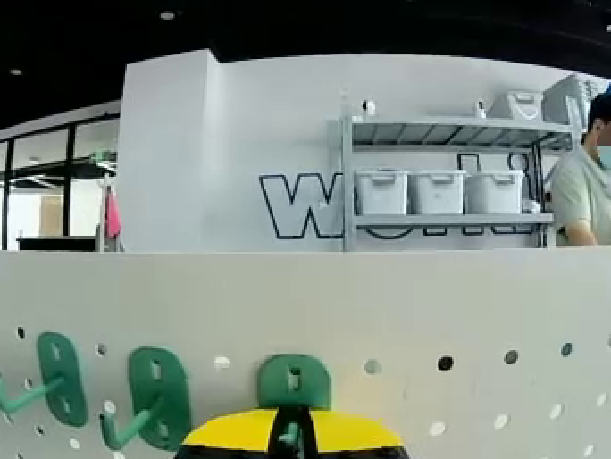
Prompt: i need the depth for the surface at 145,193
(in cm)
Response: 252.8 cm

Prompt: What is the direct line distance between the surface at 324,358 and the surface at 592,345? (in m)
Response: 0.108 m

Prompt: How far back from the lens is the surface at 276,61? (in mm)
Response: 2732 mm

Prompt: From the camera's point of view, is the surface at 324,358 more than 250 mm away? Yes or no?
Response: no

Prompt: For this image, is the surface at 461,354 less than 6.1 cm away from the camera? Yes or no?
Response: no

